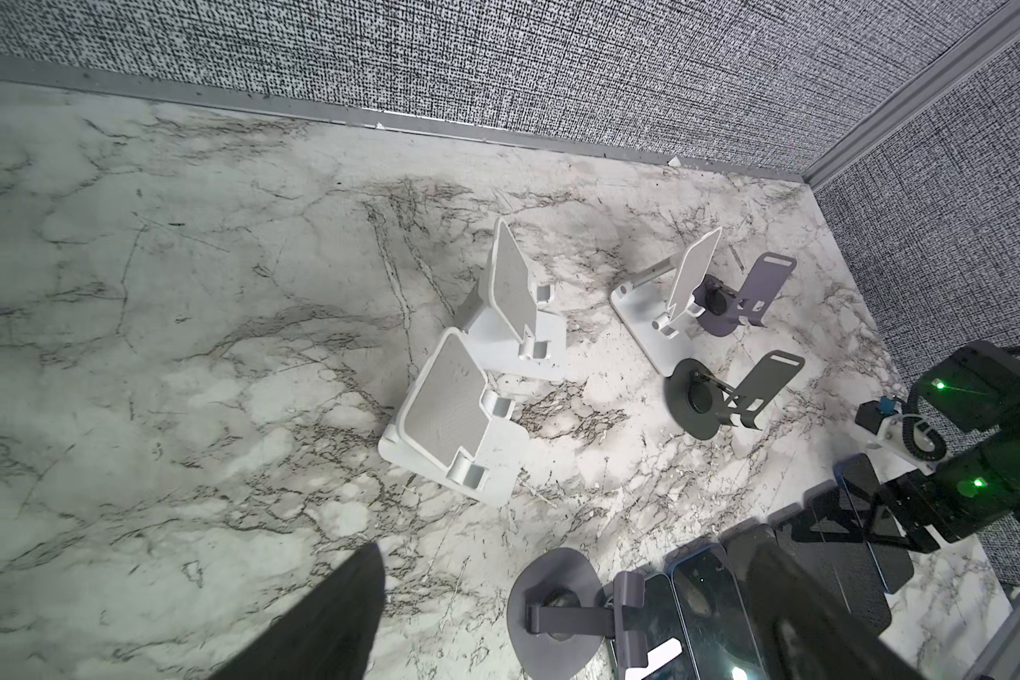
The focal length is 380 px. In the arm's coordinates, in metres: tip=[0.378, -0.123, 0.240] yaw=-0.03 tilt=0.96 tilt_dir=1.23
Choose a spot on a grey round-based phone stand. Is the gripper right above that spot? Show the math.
Grey round-based phone stand: pixel (558, 612)
Spot straight below the gripper: (436, 544)
Offset right in the picture ≈ 0.089 m
Offset up in the picture ≈ -0.043 m
Picture right, in the arm's axes = (cos(yaw), sin(yaw)) = (cos(-0.03), sin(-0.03)) = (1.000, -0.030)
Picture up, in the arm's axes = (-sin(yaw), cos(yaw)) = (0.030, 1.000)
Move = offset right × picture right + offset up × picture up = 0.089 × (1.000, -0.030) + (-0.043) × (0.030, 1.000) = (0.088, -0.046) m
Target = tip + move = (0.378, -0.123) + (0.088, -0.046) = (0.466, -0.169) m
Distance to move = √(0.088² + (-0.046)²) = 0.099 m
Lined up (within 0.02 m)? 0.099 ≥ 0.02, so no
